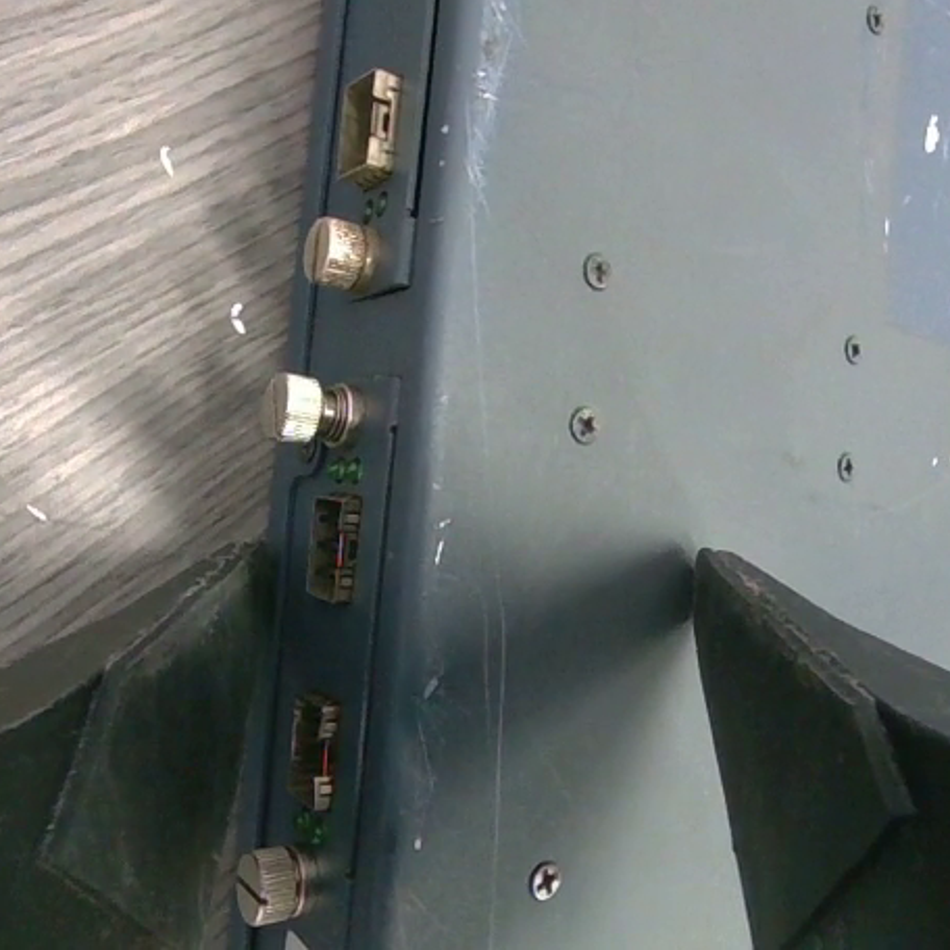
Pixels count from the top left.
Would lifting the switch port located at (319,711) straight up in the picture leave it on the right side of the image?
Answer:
No.
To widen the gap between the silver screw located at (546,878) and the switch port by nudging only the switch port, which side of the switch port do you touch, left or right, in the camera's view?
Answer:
Right.
